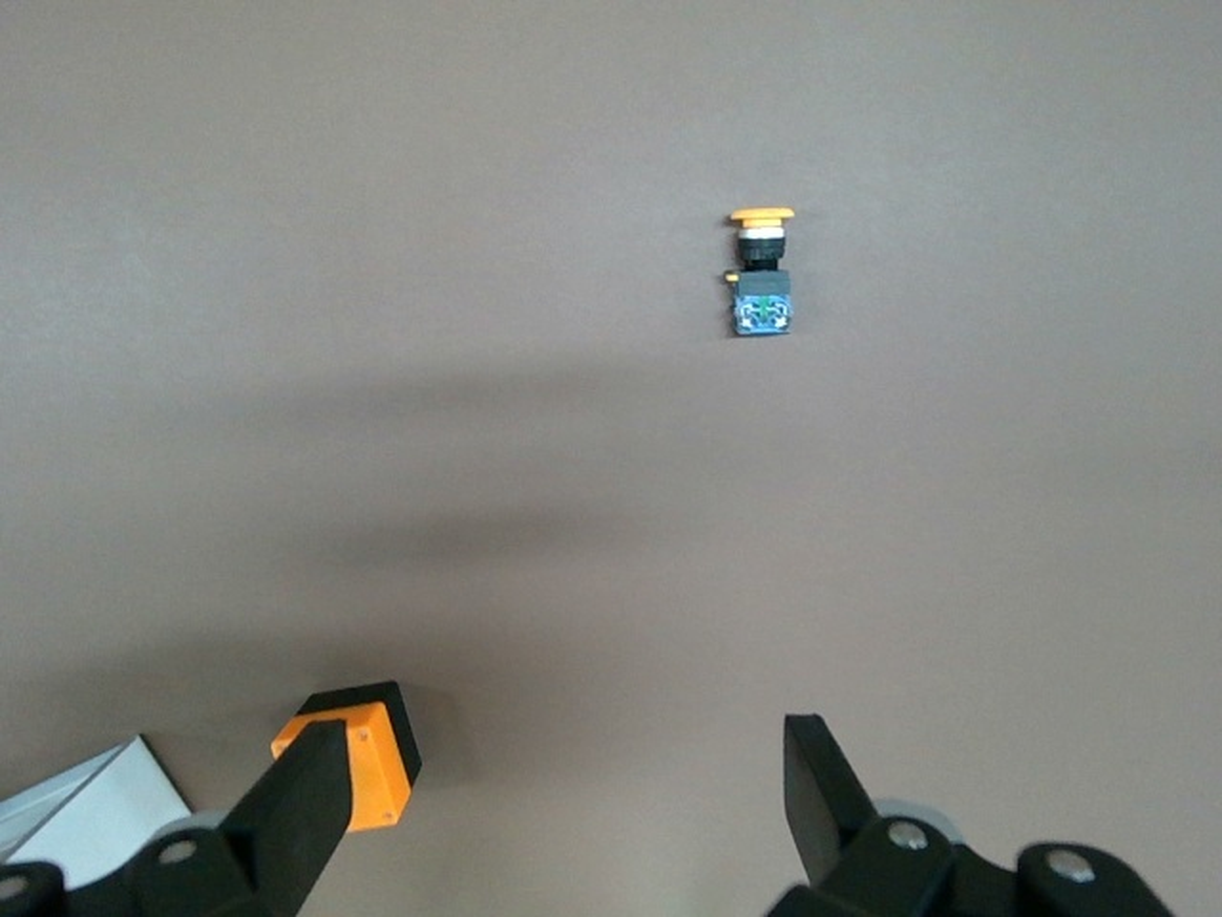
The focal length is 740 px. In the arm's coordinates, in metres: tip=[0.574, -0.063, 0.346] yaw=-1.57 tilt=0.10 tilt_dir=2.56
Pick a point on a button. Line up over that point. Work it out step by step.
Button: pixel (764, 276)
Going straight down, the gripper lands at: (624, 443)
Error right in the picture ≈ 0.090 m
Error up in the picture ≈ 0.111 m
Picture right, in the arm's axes = (cos(yaw), sin(yaw)) = (cos(-1.57), sin(-1.57)) = (0.001, -1.000)
Picture up, in the arm's axes = (-sin(yaw), cos(yaw)) = (1.000, 0.001)
Move = error right × picture right + error up × picture up = 0.090 × (0.001, -1.000) + 0.111 × (1.000, 0.001) = (0.111, -0.090) m
Goal = tip + move = (0.574, -0.063) + (0.111, -0.090) = (0.685, -0.153) m
Length of the move = √(0.111² + (-0.090)²) = 0.143 m
Already lined up (within 0.02 m)? 0.143 ≥ 0.02, so no
